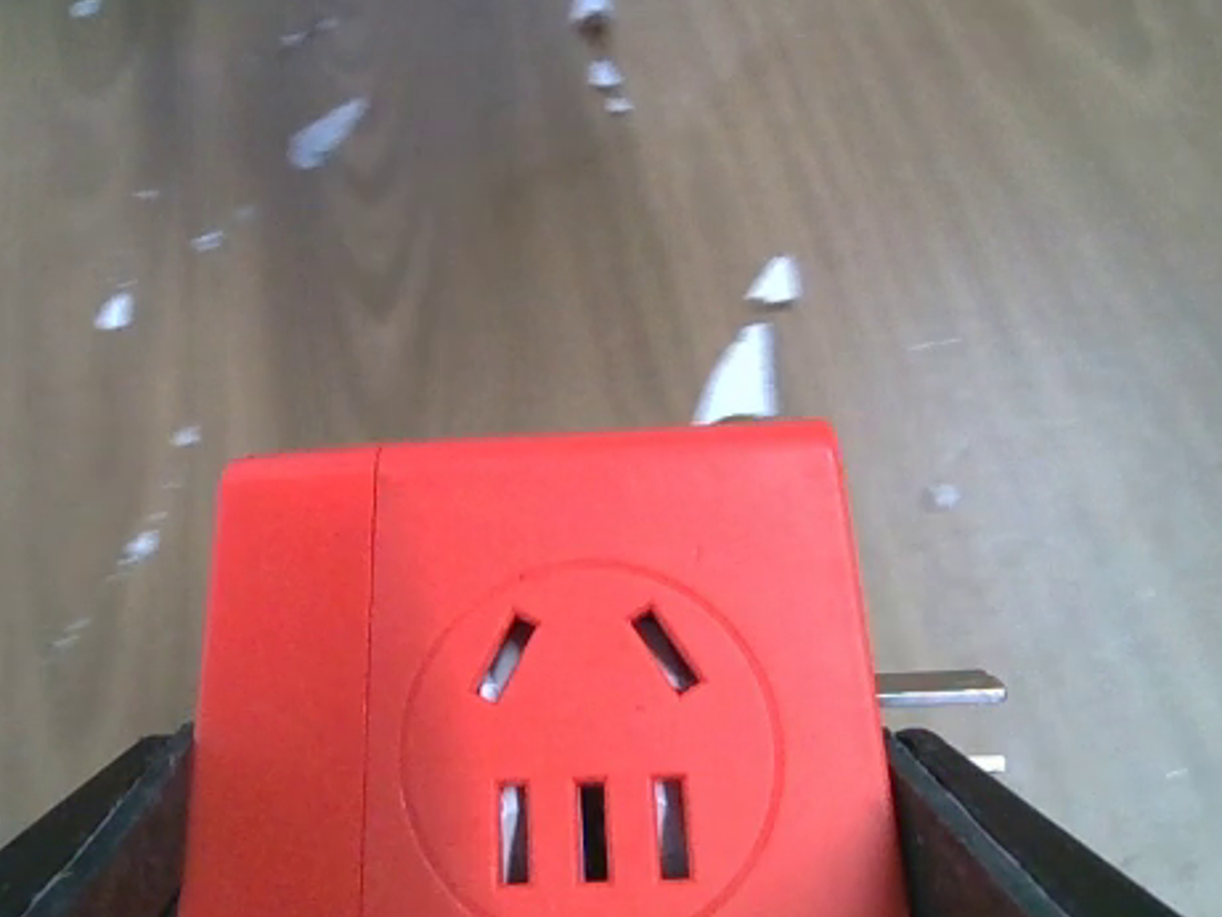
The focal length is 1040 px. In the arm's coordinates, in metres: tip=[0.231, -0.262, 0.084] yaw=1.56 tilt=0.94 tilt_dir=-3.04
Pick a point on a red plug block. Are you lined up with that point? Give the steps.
Red plug block: pixel (544, 772)
Going straight down, the gripper lands at: (545, 799)
Gap right in the image: about 0.002 m
Gap up in the image: about 0.000 m
Image right, in the arm's axes = (cos(yaw), sin(yaw)) = (cos(1.56), sin(1.56)) = (0.011, 1.000)
Image up, in the arm's axes = (-sin(yaw), cos(yaw)) = (-1.000, 0.011)
Move = gap right * image right + gap up * image up = 0.002 * (0.011, 1.000) + 0.000 * (-1.000, 0.011) = (0.000, 0.002) m
New position = tip + move = (0.231, -0.262) + (0.000, 0.002) = (0.231, -0.260) m
Distance to move = sqrt(0.000^2 + 0.002^2) = 0.002 m
Lined up (within 0.02 m)? 0.002 < 0.02, so yes
